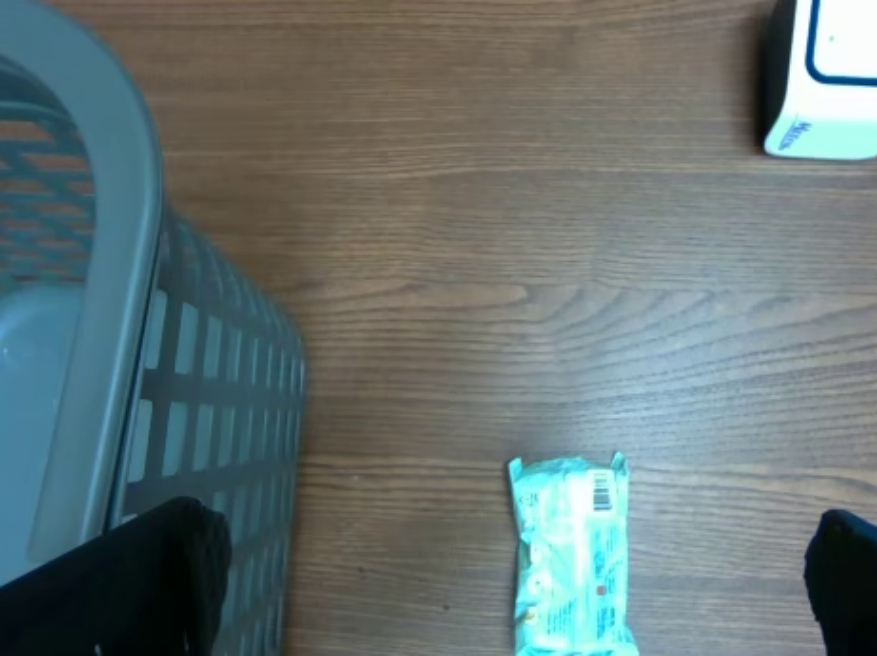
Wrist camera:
**Question:** For the grey basket at (16, 259), what's the left/right correction for the gripper (inches)? A rough figure will do. Leave out the unit. Use signs: + is left.
**Answer:** 12

**Question:** Estimate depth: the grey basket at (16, 259). Use inches. A rough figure will do. Leave out the unit.
**Answer:** 14

